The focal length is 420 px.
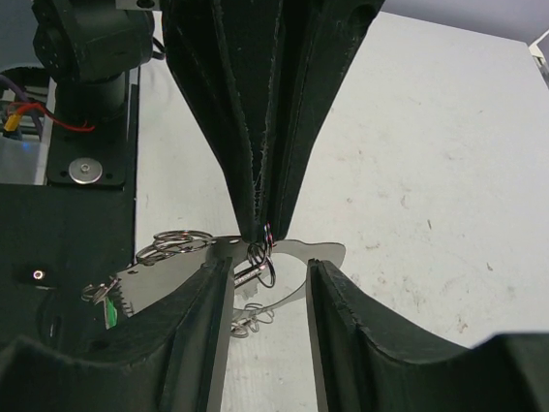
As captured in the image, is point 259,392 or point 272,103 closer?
point 272,103

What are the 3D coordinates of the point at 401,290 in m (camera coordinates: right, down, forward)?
(0.140, 0.093, 0.462)

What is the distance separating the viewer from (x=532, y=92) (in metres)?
0.736

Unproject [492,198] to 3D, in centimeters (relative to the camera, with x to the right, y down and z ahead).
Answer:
(30.3, -1.1, 57.9)

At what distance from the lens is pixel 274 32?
0.355 ft

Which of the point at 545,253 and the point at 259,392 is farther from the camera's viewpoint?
the point at 545,253

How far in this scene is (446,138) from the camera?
60.6cm

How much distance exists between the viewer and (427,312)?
45.9cm

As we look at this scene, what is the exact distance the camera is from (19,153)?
398mm

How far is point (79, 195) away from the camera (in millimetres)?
394

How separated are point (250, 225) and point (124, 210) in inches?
11.52

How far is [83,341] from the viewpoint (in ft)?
1.115

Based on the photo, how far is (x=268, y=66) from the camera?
4.46 inches

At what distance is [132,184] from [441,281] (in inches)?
14.11

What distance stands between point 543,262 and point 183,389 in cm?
61.1

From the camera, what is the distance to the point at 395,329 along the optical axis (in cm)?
8.3

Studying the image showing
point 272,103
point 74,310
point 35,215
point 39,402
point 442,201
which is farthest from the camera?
point 442,201

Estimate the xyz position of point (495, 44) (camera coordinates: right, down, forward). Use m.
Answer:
(0.407, -0.298, 0.772)

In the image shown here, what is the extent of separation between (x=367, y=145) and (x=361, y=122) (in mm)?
38

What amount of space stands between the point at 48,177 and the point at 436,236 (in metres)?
0.432

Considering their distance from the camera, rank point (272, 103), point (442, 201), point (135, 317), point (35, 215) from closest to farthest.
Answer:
point (135, 317) → point (272, 103) → point (35, 215) → point (442, 201)

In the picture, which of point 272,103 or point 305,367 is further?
point 305,367
